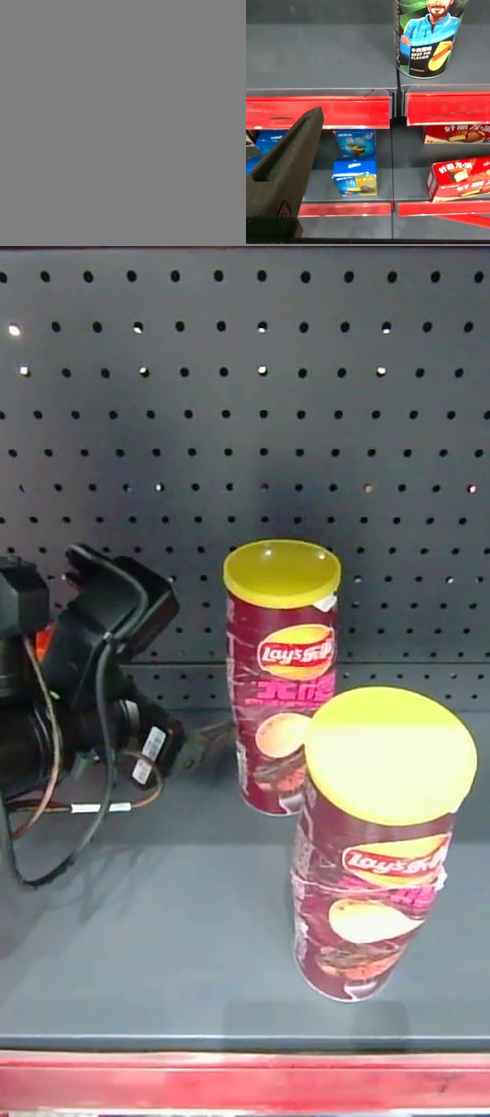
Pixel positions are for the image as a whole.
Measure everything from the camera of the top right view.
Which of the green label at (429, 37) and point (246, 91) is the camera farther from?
Point (246, 91) lies farther out.
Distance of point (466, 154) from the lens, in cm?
It's about 55.7 cm away.
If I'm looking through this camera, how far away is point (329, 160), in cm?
I'd estimate 60.7 cm.
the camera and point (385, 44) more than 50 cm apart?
no
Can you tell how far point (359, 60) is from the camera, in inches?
It's 11.1 in away.
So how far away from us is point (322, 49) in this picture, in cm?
It's 30.2 cm away.
